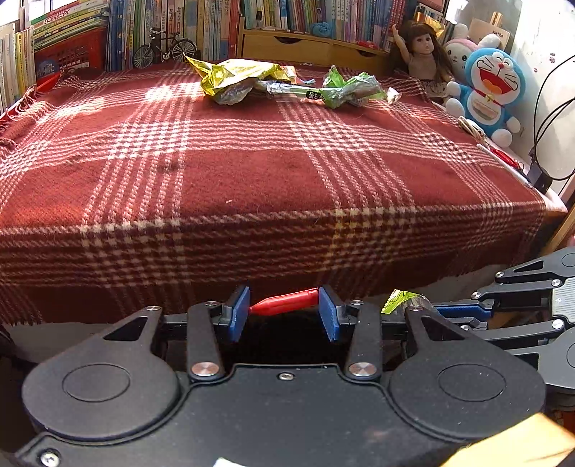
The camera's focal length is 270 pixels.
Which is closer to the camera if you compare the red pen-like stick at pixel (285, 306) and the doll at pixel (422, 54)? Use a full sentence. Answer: In the comparison between the red pen-like stick at pixel (285, 306) and the doll at pixel (422, 54), the closer to the camera is the red pen-like stick.
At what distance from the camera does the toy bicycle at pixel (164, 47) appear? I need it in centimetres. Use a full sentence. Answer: From the viewpoint of this photo, the toy bicycle at pixel (164, 47) is 52.9 centimetres away.
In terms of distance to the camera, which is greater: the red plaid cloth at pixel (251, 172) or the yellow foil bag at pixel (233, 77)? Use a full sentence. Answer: Between the red plaid cloth at pixel (251, 172) and the yellow foil bag at pixel (233, 77), the object deeper in the scene is the yellow foil bag.
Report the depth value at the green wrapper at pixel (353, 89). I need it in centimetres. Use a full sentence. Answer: The camera sees the green wrapper at pixel (353, 89) at a depth of 35.9 centimetres.
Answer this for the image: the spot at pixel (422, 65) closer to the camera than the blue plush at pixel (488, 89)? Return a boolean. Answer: False
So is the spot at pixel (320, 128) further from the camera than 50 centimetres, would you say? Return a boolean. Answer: False
